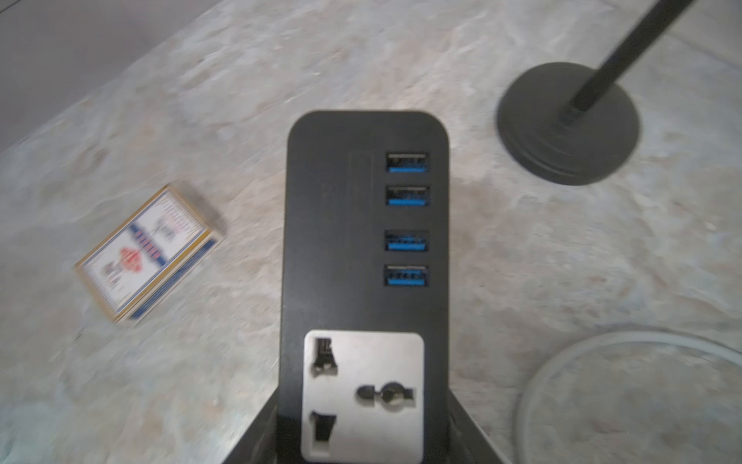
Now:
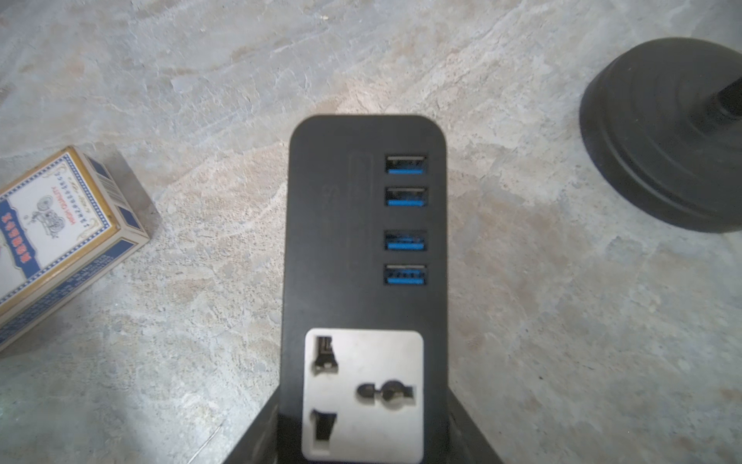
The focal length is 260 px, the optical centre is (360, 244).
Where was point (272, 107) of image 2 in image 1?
hidden
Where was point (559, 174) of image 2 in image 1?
[484, 161]
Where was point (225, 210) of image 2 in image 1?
[271, 212]
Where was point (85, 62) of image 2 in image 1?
[154, 126]
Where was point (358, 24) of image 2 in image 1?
[341, 75]
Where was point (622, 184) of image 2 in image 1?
[521, 162]
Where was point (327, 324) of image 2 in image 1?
moved
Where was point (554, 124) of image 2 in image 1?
[479, 128]
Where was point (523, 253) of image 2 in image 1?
[465, 213]
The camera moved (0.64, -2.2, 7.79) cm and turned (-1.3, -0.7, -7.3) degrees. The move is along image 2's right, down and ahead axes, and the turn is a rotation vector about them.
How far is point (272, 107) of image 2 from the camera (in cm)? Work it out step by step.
Match in image 1: hidden, so can't triangulate
Depth ≈ 17.0 cm
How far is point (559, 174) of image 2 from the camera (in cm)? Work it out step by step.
Match in image 1: (484, 161)
Lens distortion: small
Without the rotation = (484, 161) rotated by (1.3, 0.7, 7.3) degrees = (499, 171)
Shift in x = 499 − 559 = -60 px
Pixels from centre = 499 − 360 = 139 px
Depth = (focal length × move right − pixels from centre × move ahead) ÷ shift = (260 × 0.64 − 139 × 7.79) ÷ (-60) = (166.4 − 1082.81) ÷ (-60) = -916.41 ÷ (-60) = 15.3 cm
